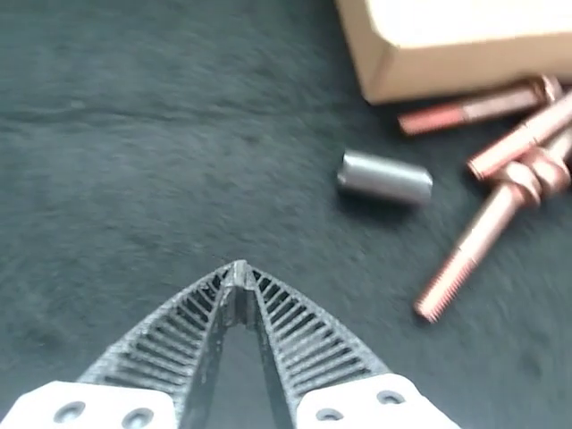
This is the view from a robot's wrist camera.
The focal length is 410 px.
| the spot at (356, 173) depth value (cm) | 15.0 |
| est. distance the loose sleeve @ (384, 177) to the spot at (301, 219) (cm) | 3.5 |
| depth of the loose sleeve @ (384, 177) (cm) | 15.0 |
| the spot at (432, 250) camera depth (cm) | 15.9 |
